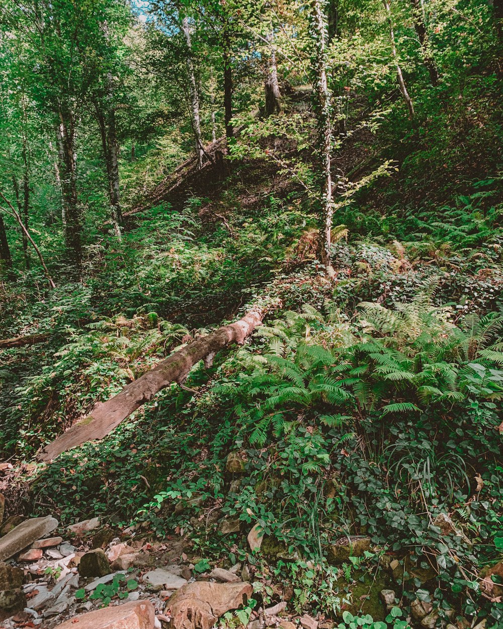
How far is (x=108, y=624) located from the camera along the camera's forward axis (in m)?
2.23

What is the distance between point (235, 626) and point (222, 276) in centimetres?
789

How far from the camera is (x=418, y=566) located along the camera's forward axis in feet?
9.00

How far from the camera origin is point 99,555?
3223mm

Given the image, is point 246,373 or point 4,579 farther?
point 246,373

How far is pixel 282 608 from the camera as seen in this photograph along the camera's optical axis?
9.11 feet

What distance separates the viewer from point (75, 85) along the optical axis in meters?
12.1

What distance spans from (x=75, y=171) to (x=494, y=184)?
44.2 ft

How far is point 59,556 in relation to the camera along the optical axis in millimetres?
3535

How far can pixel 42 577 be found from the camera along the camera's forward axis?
128 inches

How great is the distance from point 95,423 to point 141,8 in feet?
66.6

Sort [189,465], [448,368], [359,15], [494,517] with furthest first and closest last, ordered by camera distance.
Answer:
[359,15], [189,465], [448,368], [494,517]

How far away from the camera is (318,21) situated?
6.88m

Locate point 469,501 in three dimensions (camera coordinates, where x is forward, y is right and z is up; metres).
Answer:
(2.96, 2.04, -1.75)

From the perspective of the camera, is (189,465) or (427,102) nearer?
(189,465)

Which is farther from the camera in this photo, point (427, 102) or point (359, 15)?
point (359, 15)

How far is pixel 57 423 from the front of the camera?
19.1ft

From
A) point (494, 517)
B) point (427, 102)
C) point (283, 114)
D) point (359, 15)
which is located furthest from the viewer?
point (359, 15)

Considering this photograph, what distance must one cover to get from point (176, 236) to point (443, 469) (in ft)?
35.7

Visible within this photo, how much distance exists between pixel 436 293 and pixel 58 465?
7.01 metres

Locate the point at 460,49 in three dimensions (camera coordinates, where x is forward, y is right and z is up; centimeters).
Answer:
(983, 649, 822)

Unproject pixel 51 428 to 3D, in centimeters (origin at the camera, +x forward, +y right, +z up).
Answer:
(575, -364, -208)

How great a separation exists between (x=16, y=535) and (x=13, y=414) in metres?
3.04
